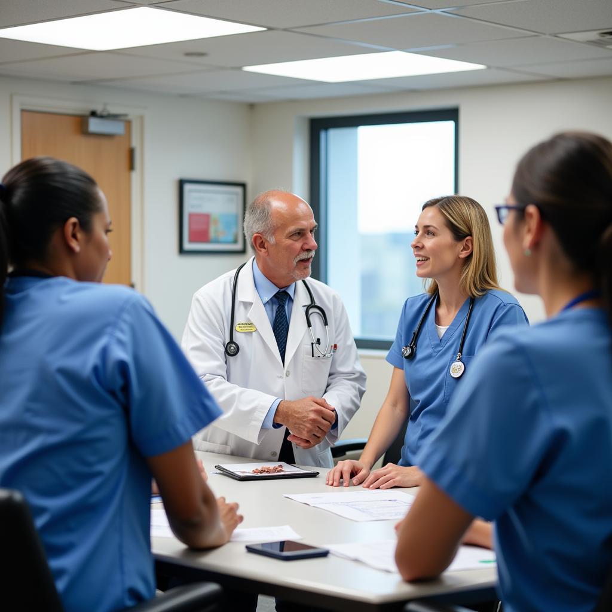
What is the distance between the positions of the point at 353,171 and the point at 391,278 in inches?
29.8

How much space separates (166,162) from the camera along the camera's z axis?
220 inches

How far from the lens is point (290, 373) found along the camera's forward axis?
2922 millimetres

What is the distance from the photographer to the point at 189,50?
4.06 metres

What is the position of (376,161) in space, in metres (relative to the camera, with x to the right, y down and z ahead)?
(0.45, -0.94, 5.79)

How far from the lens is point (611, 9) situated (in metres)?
3.31

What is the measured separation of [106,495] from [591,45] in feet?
10.8

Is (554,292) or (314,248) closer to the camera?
(554,292)

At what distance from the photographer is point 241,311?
2.96 meters

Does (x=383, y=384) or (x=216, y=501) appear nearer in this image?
(x=216, y=501)

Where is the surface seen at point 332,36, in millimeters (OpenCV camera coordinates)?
(113, -1140, 3795)

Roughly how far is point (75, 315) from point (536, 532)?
2.54 ft

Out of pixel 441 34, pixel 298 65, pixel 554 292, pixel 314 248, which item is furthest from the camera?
pixel 298 65

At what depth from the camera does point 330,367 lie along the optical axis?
3.06 meters

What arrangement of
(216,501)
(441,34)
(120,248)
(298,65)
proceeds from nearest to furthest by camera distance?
(216,501) < (441,34) < (298,65) < (120,248)

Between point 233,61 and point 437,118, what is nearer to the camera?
point 233,61

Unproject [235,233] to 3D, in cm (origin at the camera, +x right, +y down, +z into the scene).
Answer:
(-47, -48, 600)

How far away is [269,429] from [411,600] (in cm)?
129

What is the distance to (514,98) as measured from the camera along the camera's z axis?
199 inches

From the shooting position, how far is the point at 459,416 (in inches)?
51.0

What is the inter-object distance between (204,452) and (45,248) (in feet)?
4.72

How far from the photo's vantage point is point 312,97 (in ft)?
18.5

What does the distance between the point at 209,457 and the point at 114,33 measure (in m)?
1.97
